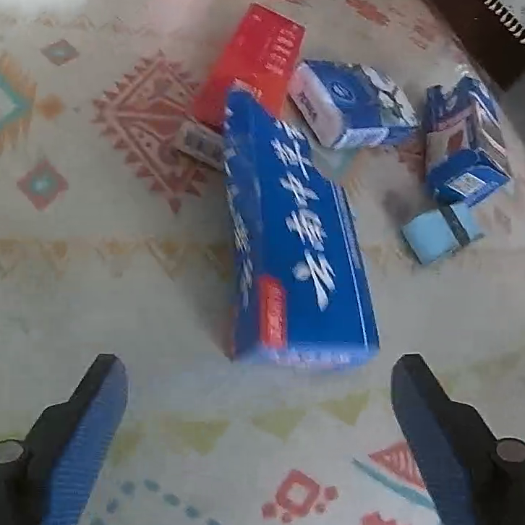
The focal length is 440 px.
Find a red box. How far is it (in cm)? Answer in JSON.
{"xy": [257, 63], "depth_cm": 22.8}
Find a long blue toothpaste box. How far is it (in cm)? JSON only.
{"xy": [300, 240], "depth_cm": 15.5}
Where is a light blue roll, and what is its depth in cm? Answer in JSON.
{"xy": [441, 233], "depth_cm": 23.1}
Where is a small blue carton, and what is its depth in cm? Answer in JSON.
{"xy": [466, 139], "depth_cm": 25.0}
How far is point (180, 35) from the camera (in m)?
0.258
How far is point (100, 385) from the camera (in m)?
0.096
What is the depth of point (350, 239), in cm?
16.7
